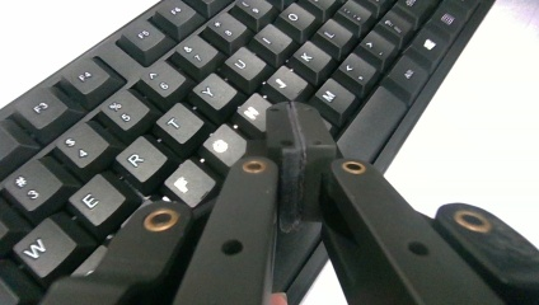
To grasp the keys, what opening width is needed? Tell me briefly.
For the keys, the width is 16mm.
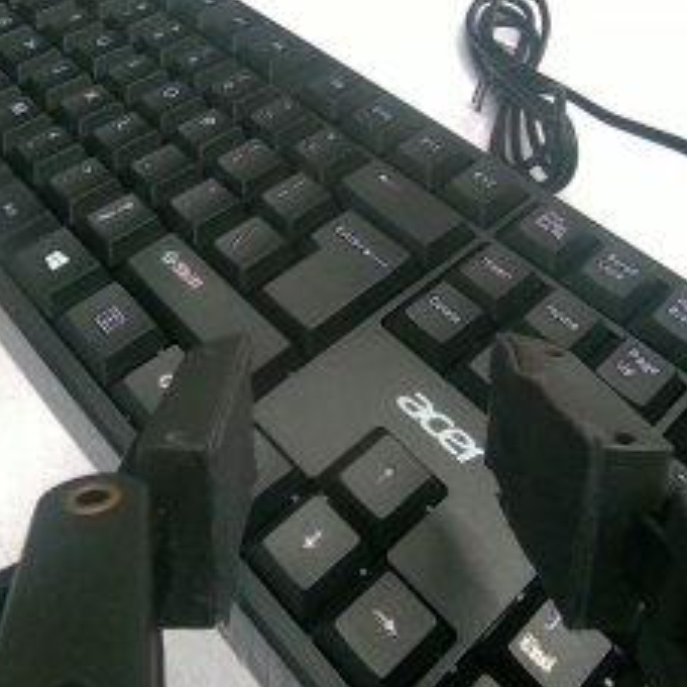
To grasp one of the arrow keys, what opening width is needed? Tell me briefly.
For one of the arrow keys, the width is 17mm.
